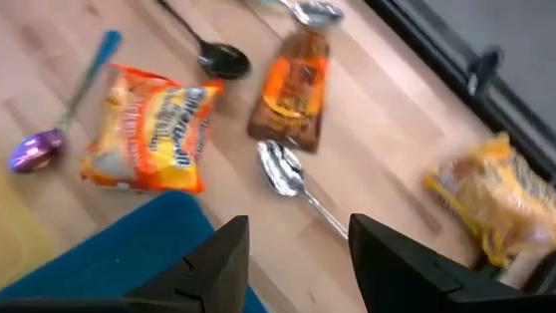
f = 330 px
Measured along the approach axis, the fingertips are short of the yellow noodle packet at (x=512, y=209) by 18 cm.
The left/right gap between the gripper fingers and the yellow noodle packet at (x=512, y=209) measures 21 cm right.
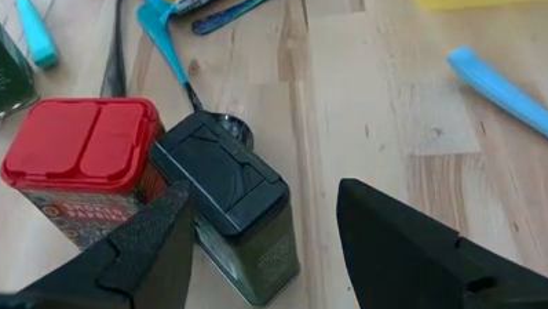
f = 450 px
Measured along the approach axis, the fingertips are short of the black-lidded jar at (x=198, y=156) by 6 cm.
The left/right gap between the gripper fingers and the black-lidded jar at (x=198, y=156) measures 2 cm left.
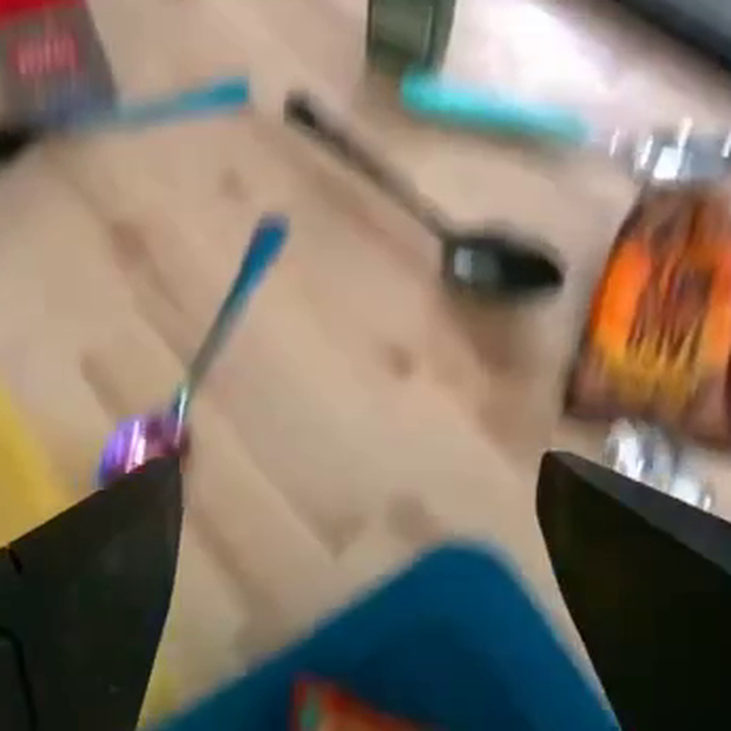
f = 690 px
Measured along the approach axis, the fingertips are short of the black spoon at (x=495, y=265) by 25 cm.
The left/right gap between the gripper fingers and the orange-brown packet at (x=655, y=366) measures 15 cm right.
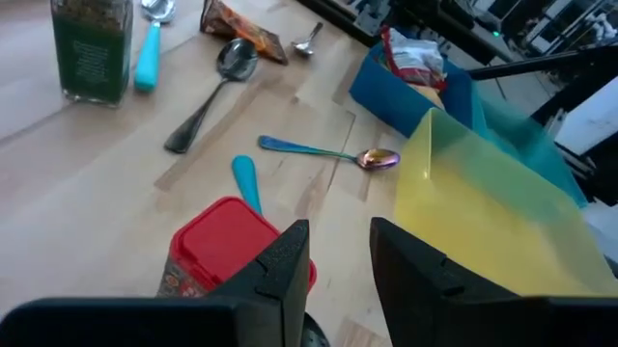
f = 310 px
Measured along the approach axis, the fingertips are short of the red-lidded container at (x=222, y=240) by 3 cm.
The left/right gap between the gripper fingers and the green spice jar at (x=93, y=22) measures 16 cm left.
